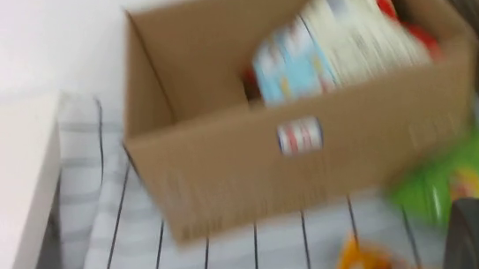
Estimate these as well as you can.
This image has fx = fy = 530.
To grasp the small white label at (301, 134), the gripper must open about 0.038 metres.
The distance separating the small white label at (301, 134) and the taped box at (222, 160) is roughly 0.073 metres.
